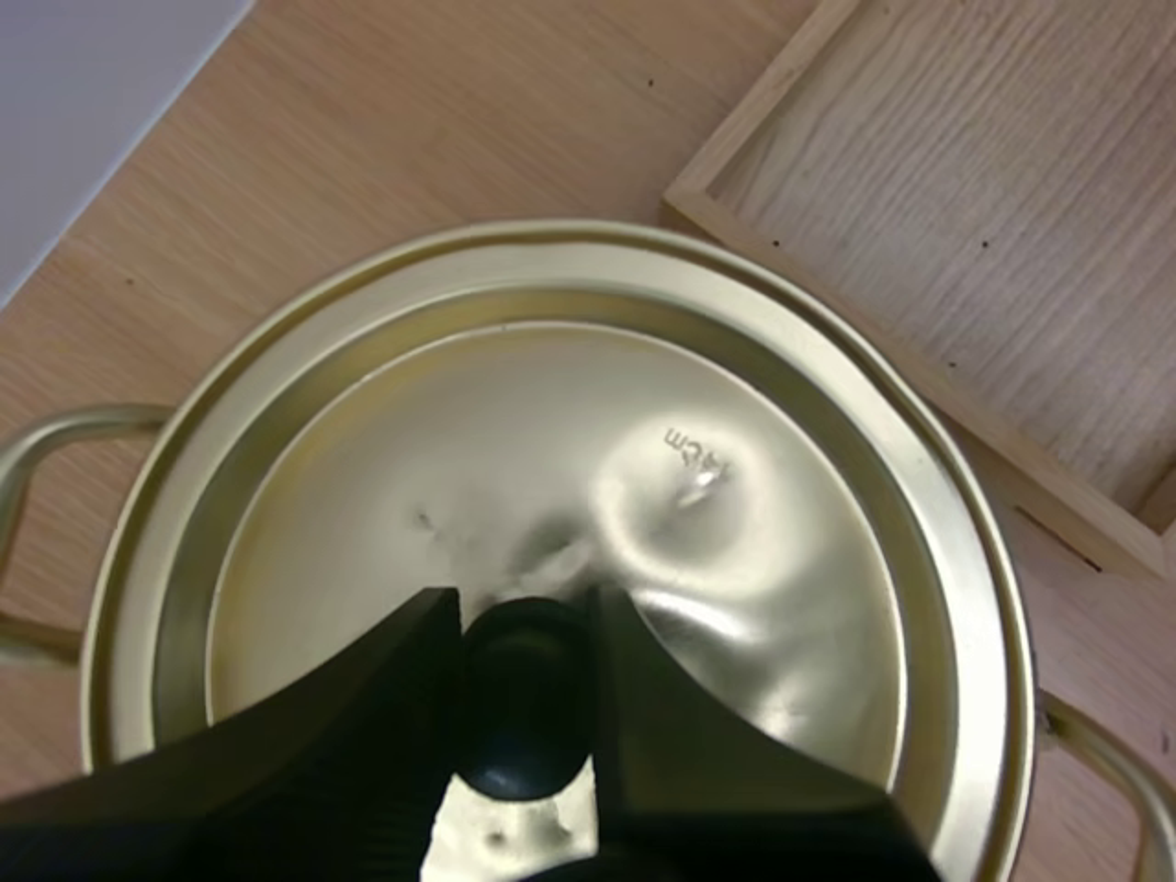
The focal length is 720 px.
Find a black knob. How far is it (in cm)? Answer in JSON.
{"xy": [524, 706], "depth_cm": 11.5}
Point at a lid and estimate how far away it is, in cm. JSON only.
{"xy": [735, 554], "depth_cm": 13.5}
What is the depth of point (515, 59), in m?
0.218
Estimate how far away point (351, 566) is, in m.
0.141
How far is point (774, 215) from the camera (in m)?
0.202
